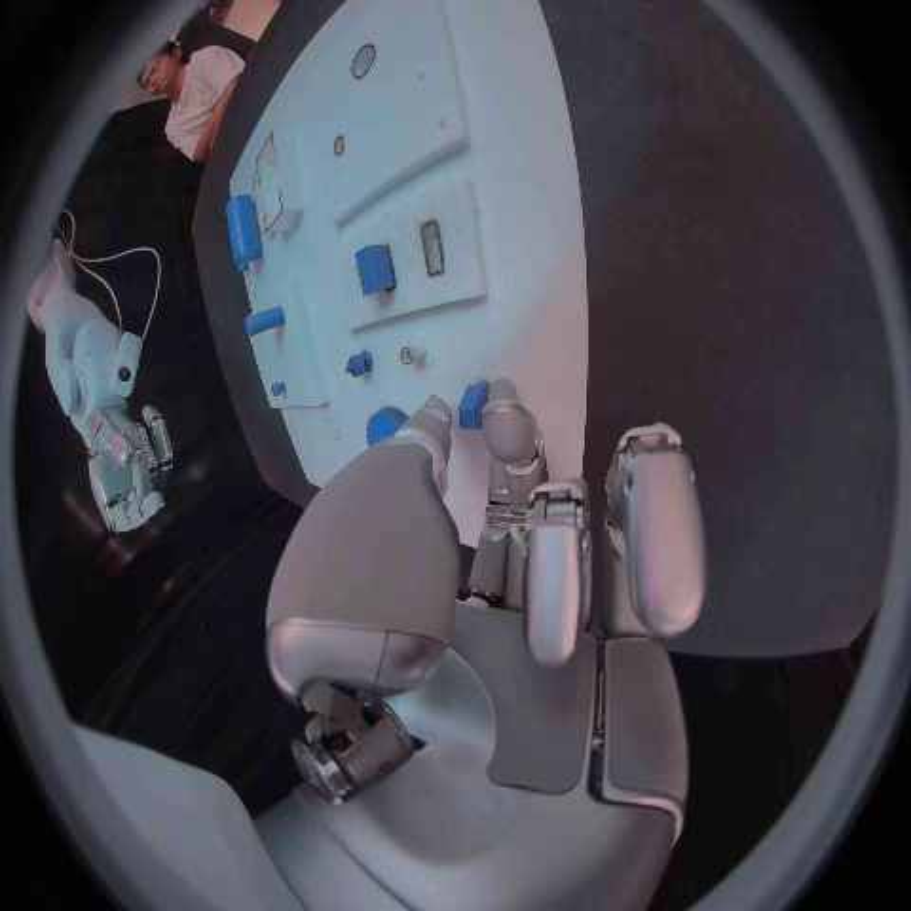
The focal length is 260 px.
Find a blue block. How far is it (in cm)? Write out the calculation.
Location: (374, 264)
Edges: (370, 248), (380, 290)
Span in pixels = √((380 - 370)² + (290 - 248)²) = 43 px
Actual span ≈ 2.2 cm
Depth = focal length × actual span / span in pixels = 260 × 2.2 / 43 = 13.3 cm
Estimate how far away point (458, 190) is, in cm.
10.7
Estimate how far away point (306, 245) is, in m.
0.174
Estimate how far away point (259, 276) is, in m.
0.225
